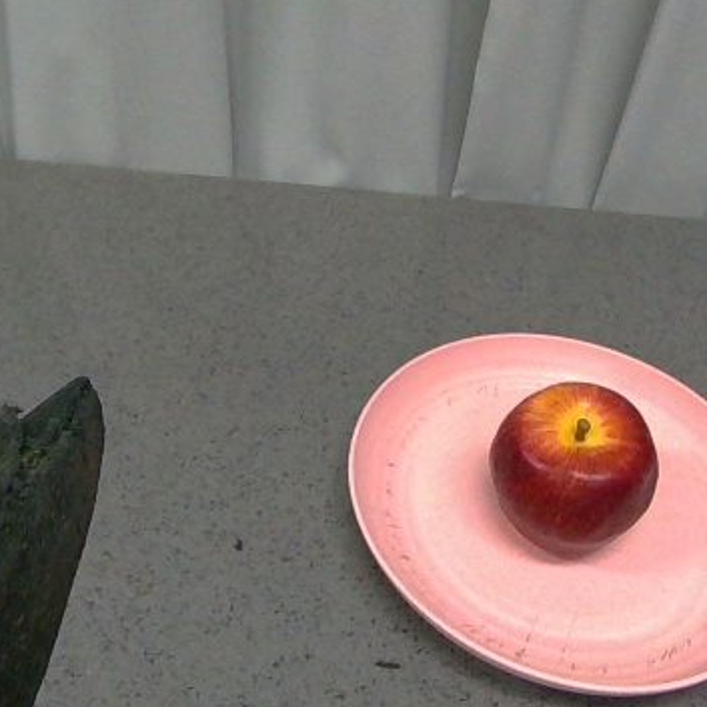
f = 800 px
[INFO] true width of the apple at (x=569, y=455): 3.2 inches
